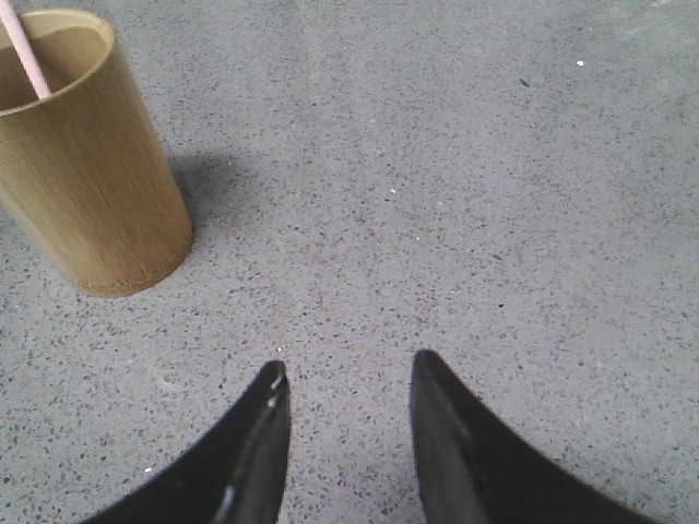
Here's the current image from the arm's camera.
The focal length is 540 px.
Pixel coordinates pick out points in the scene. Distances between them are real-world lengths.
Operator: Report the point-to-point distance between the spot at pixel (175, 448) and the spot at pixel (685, 498).
Robot: approximately 9.0 inches
Operator: Is the separation between the spot at pixel (317, 349) and the camera under 30 inches?
Robot: yes
Operator: does the spot at pixel (280, 392) exceed 9 inches in distance from the camera
Robot: no
Operator: What's the camera's distance to the spot at pixel (680, 299)?
Robot: approximately 11.6 inches
